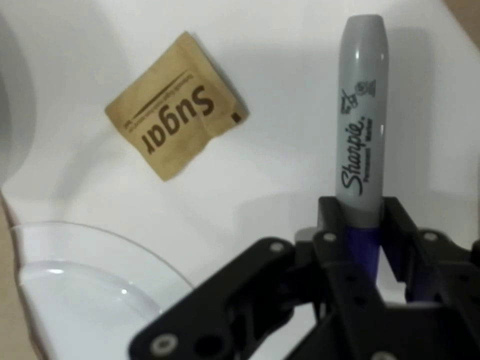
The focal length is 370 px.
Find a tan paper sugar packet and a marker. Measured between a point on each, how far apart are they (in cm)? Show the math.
Tan paper sugar packet: at (178, 108), depth ≈ 18.2 cm
Marker: at (364, 40), depth ≈ 14.5 cm
Offset in the image plane ≈ 8.7 cm
Depth offset = 18.2 - 14.5 = 3.7 cm
Total distance = √(offset in the image plane² + depth offset²) = √(8.7² + 3.7²) = 9.5 cm
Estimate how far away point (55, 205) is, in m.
0.216
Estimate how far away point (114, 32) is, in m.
0.178
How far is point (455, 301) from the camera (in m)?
0.089
